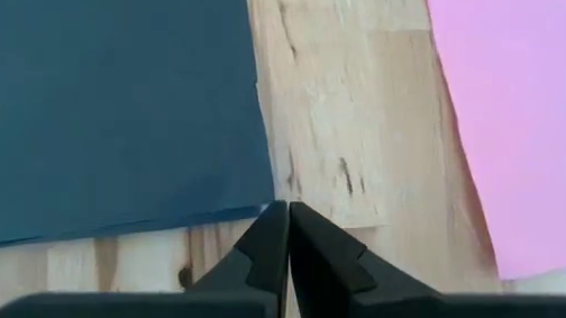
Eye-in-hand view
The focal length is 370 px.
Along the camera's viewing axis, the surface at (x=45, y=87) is 13 centimeters out.
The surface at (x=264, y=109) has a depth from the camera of 15 centimeters.
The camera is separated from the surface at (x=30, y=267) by 12 centimeters.
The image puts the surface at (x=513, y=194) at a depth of 16 centimeters.
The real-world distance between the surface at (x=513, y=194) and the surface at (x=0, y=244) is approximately 20 centimeters.
